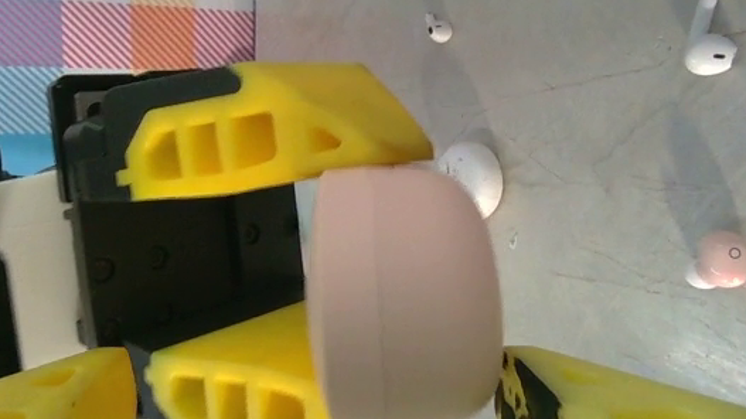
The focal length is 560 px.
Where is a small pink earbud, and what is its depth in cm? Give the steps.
Pixel: (722, 266)
Endpoints: (718, 231), (718, 286)
Span in pixels = 286 - 231 = 55 px
Physical span: about 2.2 cm
Distance from the camera = focal length * physical span / span in pixels = 560 * 2.2 / 55 = 22.4 cm
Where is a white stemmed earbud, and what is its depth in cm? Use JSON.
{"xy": [712, 51], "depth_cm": 21.0}
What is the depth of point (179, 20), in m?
0.783
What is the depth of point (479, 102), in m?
0.349
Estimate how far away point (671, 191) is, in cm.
23.7
